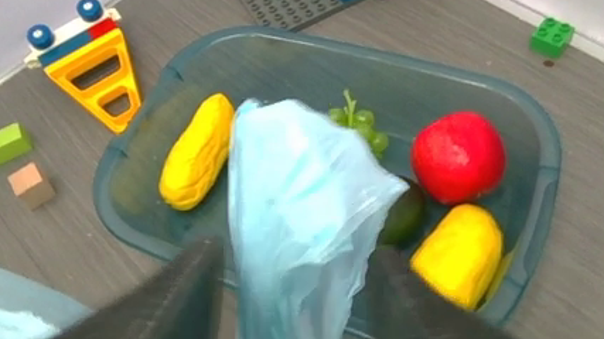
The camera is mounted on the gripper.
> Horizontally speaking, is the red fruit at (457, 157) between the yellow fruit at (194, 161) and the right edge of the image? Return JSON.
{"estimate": "yes"}
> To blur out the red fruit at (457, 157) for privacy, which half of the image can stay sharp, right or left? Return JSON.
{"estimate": "left"}
